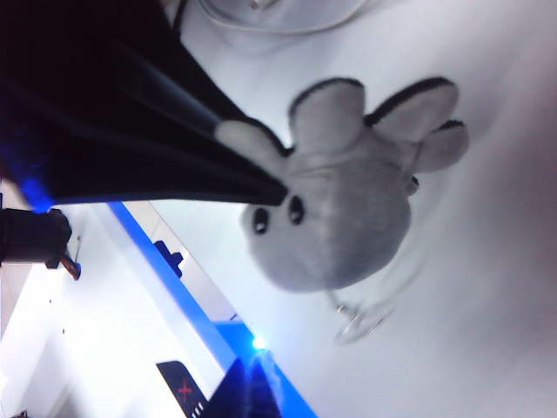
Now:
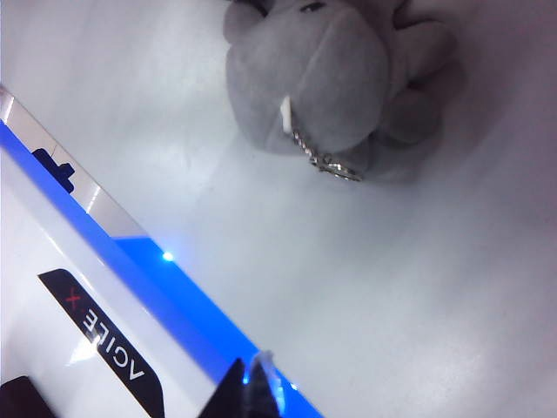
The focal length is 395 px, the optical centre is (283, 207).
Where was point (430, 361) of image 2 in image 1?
out of view
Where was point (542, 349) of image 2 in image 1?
out of view
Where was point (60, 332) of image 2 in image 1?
out of view
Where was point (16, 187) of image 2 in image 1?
[142, 279]
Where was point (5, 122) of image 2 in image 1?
[138, 221]
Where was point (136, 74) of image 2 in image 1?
hidden
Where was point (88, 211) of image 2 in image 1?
[201, 306]
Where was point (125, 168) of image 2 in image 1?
[239, 273]
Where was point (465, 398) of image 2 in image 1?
out of view
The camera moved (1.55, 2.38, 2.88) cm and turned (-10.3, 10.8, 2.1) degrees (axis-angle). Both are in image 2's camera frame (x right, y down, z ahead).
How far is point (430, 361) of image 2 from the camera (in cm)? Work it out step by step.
In image 1: out of view, so can't triangulate
Estimated depth ≈ 17.5 cm
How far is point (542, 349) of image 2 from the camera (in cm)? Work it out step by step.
In image 1: out of view, so can't triangulate
Estimated depth ≈ 15.4 cm
